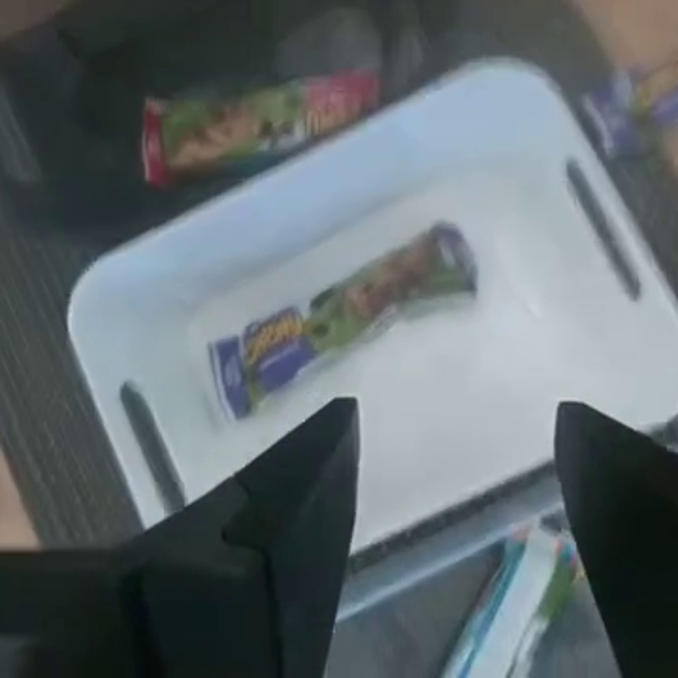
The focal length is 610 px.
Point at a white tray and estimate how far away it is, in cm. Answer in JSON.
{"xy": [473, 157], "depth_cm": 27.5}
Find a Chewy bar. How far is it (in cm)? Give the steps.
Position in the image: (422, 274)
Endpoints: (217, 385), (469, 253)
Size in pixels = √((469 - 217)² + (385 - 253)²) = 284 px
Actual size ≈ 13.2 cm
Depth = focal length · actual size / size in pixels = 610 · 13.2 / 284 = 28.4 cm
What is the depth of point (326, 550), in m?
0.082
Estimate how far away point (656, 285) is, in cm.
20.5
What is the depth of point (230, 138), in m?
0.288
